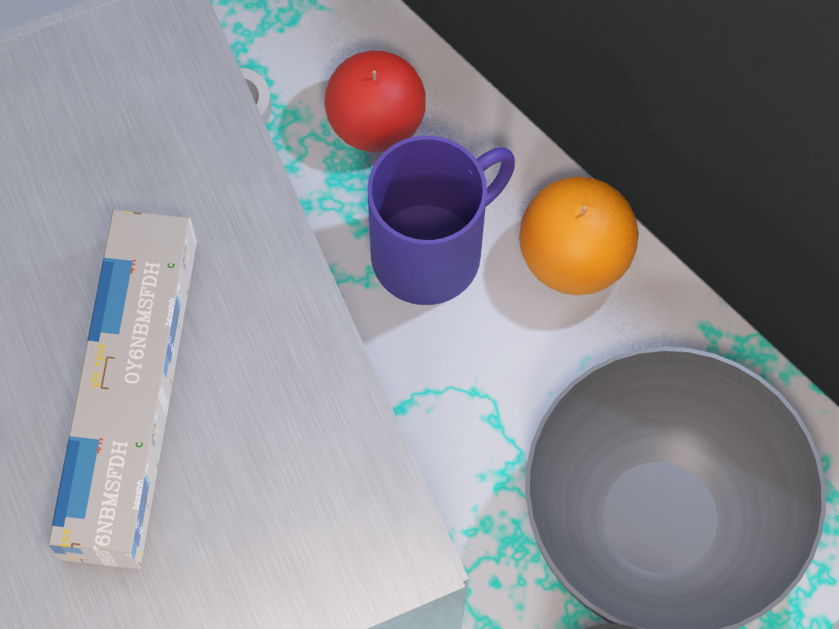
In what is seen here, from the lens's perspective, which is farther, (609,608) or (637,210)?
(637,210)

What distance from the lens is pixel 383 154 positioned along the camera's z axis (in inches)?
47.69

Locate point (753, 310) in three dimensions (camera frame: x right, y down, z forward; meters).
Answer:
(0.295, -0.003, 1.585)

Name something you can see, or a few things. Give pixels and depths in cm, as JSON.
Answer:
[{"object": "box", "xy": [124, 391], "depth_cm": 98.1}, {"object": "bowl", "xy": [675, 491], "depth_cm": 123.9}]

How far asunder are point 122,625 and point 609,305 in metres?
0.47

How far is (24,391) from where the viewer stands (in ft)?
3.35

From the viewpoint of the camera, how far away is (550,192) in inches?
49.23

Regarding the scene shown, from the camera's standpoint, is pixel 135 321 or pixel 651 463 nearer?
pixel 135 321

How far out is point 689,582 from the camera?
121.4 cm

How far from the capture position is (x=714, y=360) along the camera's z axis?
3.932ft

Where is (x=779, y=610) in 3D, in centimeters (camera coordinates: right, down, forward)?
(24.4, 20.0, 121.4)

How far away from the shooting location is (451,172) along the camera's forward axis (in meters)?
1.25

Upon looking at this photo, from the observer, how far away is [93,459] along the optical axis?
0.97 metres

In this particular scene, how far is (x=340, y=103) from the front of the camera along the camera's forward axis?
1.28m

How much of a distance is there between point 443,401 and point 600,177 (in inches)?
17.69

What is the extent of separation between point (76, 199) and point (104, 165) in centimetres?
2.7

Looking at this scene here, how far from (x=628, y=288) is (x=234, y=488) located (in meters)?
0.41

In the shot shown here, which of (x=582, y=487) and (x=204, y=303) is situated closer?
(x=204, y=303)
